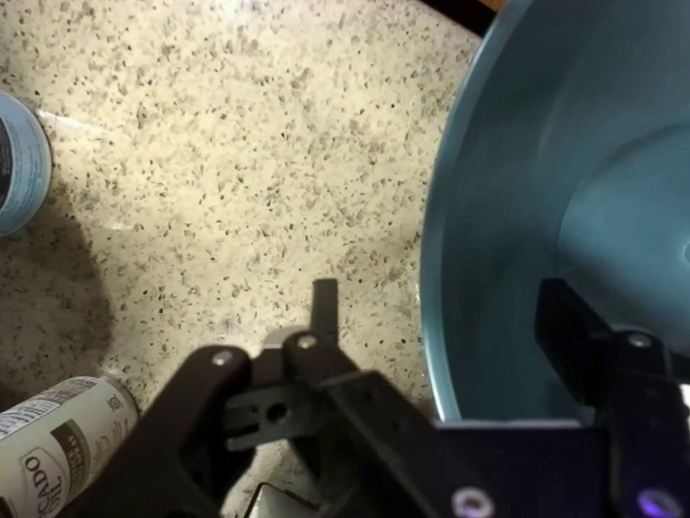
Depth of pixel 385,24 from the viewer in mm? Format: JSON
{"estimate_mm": 276}
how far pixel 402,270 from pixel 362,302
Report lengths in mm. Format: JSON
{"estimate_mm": 28}
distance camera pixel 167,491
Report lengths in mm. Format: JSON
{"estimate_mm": 79}
